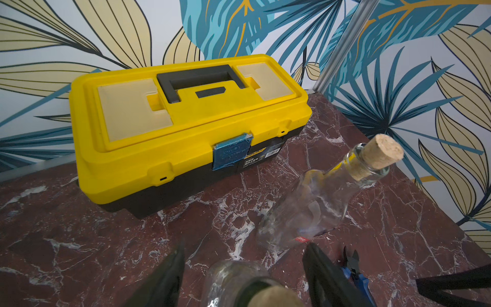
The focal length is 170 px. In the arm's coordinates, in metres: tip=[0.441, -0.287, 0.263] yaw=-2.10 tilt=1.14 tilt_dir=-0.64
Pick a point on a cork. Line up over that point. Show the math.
Cork: pixel (382, 151)
Going straight down, the gripper lands at: (211, 281)
Offset right in the picture: about 0.095 m
Offset up in the picture: about 0.058 m
Picture right, in the arm's axes = (cos(yaw), sin(yaw)) = (cos(-2.10), sin(-2.10)) = (-0.505, -0.863)
Picture up, in the arm's axes = (-sin(yaw), cos(yaw)) = (0.863, -0.505)
Move = offset right * picture right + offset up * picture up = 0.095 * (-0.505, -0.863) + 0.058 * (0.863, -0.505) = (0.002, -0.111) m
New position = tip + move = (0.441, -0.287) + (0.002, -0.111) = (0.443, -0.398) m
Length of the move = sqrt(0.002^2 + (-0.111)^2) = 0.111 m
Lined up before the move (within 0.02 m)? 0.111 >= 0.02, so no
